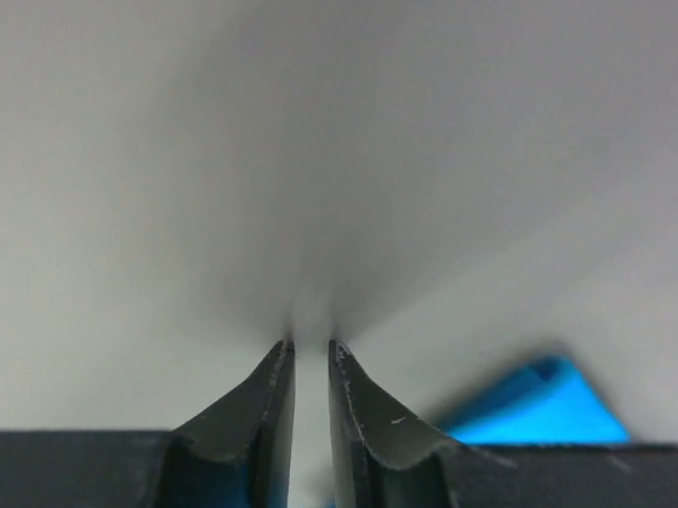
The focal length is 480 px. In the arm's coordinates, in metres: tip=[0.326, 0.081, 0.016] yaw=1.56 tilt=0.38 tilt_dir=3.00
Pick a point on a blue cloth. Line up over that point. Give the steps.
Blue cloth: at (545, 403)
Going straight down, the gripper lands at: (309, 342)
Gap right in the image ≈ 0.078 m
Gap up in the image ≈ -0.019 m
Image right, in the arm's axes = (cos(yaw), sin(yaw)) = (cos(1.56), sin(1.56)) = (0.011, 1.000)
Image up, in the arm's axes = (-sin(yaw), cos(yaw)) = (-1.000, 0.011)
Move = gap right · image right + gap up · image up = 0.078 · (0.011, 1.000) + (-0.019) · (-1.000, 0.011) = (0.020, 0.078) m
Target = tip + move = (0.326, 0.081) + (0.020, 0.078) = (0.346, 0.159) m
Distance to move = √(0.020² + 0.078²) = 0.081 m
Lined up before moving (within 0.02 m)? 0.081 ≥ 0.02, so no
